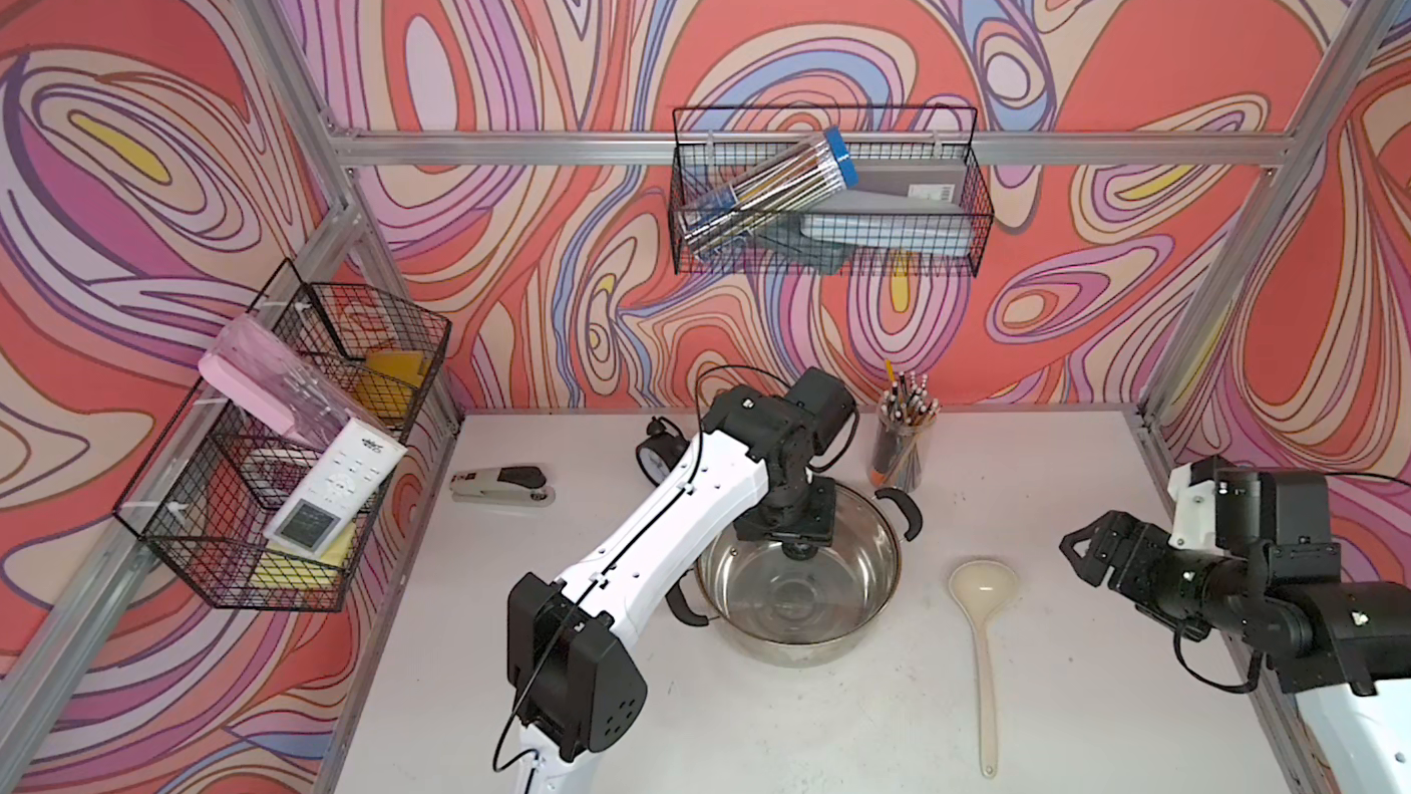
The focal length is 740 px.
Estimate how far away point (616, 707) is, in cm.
53.4
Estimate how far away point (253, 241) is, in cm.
79.8
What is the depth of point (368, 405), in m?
0.809
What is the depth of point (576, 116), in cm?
90.6
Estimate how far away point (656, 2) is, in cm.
81.5
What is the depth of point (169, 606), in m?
0.690
